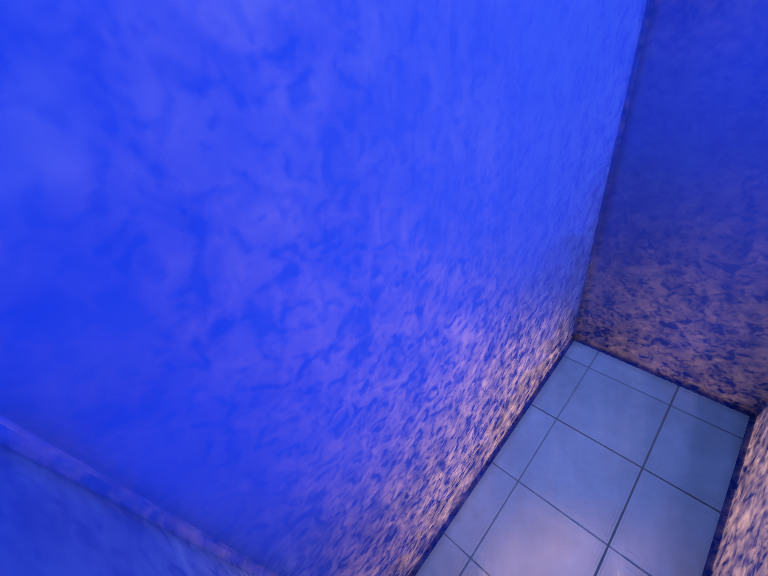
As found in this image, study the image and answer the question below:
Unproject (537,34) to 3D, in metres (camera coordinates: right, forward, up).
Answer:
(0.248, 0.598, 0.409)

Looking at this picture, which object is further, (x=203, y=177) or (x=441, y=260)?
(x=441, y=260)

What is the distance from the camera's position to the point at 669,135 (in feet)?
3.35

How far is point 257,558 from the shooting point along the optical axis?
560mm

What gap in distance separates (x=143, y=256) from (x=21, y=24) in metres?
0.15

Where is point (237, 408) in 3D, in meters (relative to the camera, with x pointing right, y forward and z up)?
(-0.169, 0.427, -0.139)

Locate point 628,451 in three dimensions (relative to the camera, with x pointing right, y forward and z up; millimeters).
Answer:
(879, 1331, -588)

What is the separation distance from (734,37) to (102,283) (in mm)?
1276

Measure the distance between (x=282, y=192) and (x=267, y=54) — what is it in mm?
116

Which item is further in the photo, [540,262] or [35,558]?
[540,262]

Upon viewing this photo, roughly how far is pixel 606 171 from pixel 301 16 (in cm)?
114.3

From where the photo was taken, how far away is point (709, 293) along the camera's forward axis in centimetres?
119.7

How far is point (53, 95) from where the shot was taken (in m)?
0.23

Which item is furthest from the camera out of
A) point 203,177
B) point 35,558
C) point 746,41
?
point 746,41

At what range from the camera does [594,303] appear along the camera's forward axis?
1.53 m

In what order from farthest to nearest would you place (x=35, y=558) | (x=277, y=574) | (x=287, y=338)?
1. (x=277, y=574)
2. (x=287, y=338)
3. (x=35, y=558)

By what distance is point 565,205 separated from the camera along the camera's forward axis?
0.99m

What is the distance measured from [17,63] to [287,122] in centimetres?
18.1

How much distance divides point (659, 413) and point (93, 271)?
1.76 m

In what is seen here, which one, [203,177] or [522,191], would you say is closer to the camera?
[203,177]

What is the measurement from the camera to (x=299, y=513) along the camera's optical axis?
0.60 metres

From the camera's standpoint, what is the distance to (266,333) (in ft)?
1.37

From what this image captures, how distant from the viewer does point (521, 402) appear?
4.777 ft
